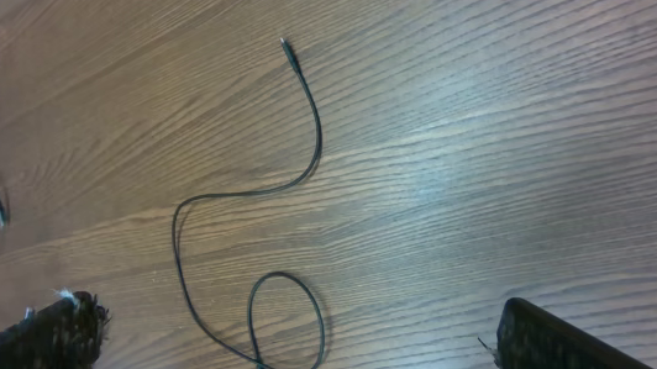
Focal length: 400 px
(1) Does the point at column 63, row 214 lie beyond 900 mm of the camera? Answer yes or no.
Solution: no
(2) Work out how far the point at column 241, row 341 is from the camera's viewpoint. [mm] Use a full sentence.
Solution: From the viewpoint of this photo, the point at column 241, row 341 is 490 mm away.
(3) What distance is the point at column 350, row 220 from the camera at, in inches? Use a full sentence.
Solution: The point at column 350, row 220 has a depth from the camera of 17 in.
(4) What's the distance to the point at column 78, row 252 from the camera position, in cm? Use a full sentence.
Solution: Along the camera's viewing axis, the point at column 78, row 252 is 59 cm out.
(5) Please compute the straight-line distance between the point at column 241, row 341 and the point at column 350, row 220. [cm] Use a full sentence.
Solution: The distance from the point at column 241, row 341 to the point at column 350, row 220 is 21 cm.
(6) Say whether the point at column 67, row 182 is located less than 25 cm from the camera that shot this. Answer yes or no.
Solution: no
